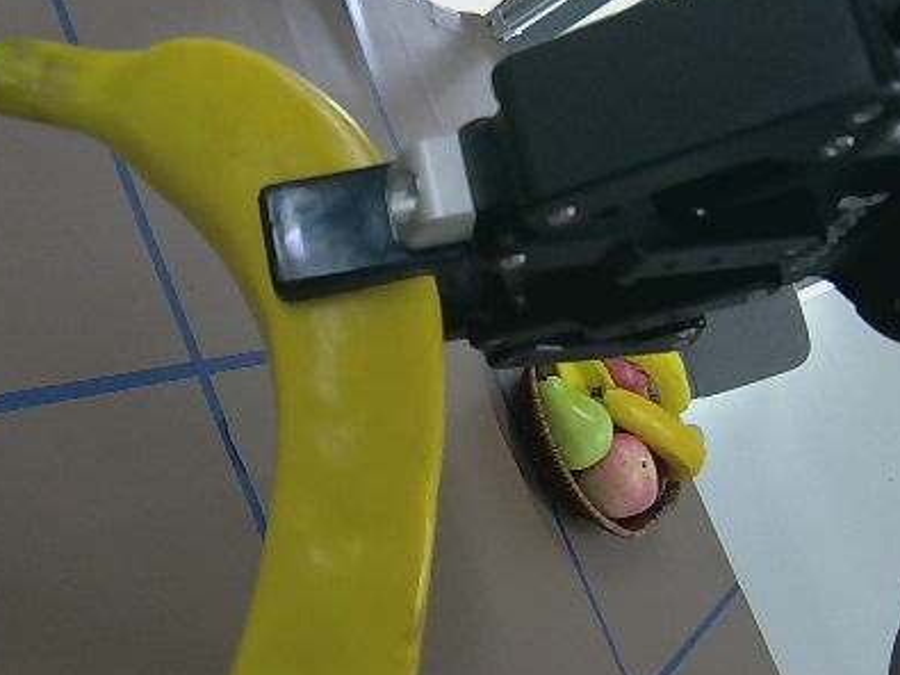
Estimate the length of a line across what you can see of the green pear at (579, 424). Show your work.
Real size ≈ 8.7 cm
Edge pixels: (556, 378), (598, 461)
Apparent size = √((598 - 556)² + (461 - 378)²) = 93 px
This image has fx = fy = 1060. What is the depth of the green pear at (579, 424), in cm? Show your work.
Distance from the camera = focal length × real size / apparent size = 1060 × 8.7 / 93 = 99.2 cm
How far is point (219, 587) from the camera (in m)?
0.639
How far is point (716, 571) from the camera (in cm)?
129.8
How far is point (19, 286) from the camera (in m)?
0.607
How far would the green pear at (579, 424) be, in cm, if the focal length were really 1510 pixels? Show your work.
Distance from the camera = focal length × real size / apparent size = 1510 × 8.7 / 93 = 141.3 cm
